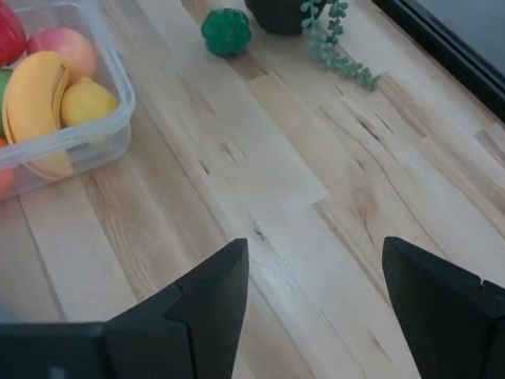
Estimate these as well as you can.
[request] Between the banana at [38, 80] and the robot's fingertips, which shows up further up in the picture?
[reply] The banana at [38, 80].
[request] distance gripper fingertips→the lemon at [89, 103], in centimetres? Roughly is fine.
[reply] 24 cm.
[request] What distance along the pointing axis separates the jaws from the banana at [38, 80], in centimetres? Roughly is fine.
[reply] 16 cm.
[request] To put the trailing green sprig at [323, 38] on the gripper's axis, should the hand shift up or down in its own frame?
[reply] Up.
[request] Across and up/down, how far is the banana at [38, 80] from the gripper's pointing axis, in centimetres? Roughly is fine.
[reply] Left 19 cm, then up 5 cm.
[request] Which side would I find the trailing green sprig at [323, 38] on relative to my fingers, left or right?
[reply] Right.
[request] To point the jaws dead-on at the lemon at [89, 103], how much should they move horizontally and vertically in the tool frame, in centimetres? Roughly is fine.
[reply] Left 16 cm, then up 3 cm.
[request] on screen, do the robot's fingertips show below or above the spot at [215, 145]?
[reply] Below.
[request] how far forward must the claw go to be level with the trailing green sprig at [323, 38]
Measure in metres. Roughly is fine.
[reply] 0.31 m.
